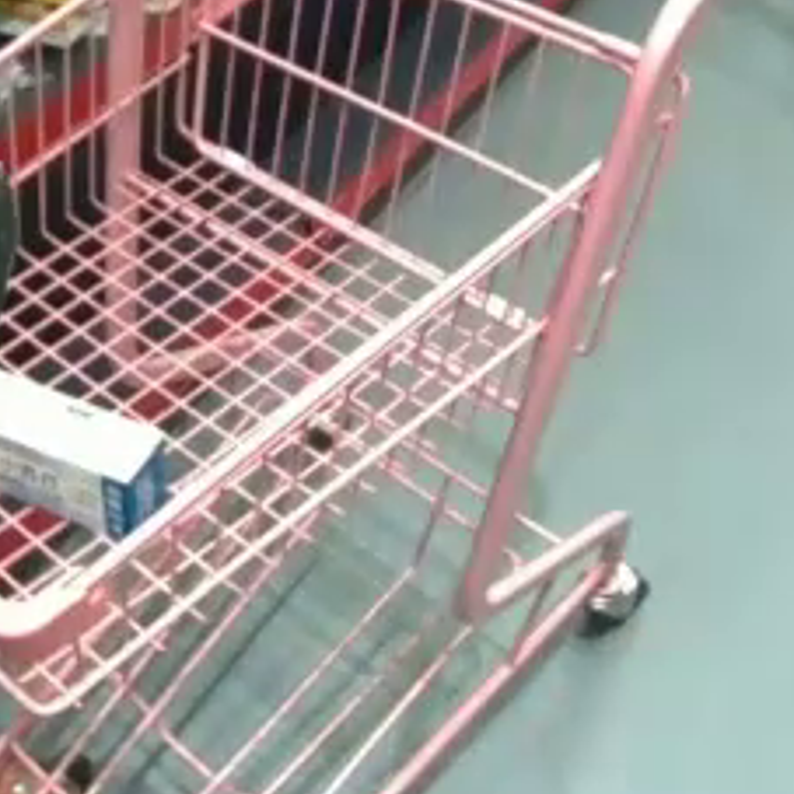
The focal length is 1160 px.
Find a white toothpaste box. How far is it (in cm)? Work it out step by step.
Pixel: (61, 452)
Edges: (48, 507), (87, 402)
Apparent span = sqrt((87 - 48)**2 + (507 - 402)**2) = 112 px
Real span ~ 5.8 cm
Distance = focal length * real span / apparent span = 1160 * 5.8 / 112 = 60.1 cm
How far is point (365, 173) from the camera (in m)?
1.591
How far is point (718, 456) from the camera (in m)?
1.346
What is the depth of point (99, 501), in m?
0.603
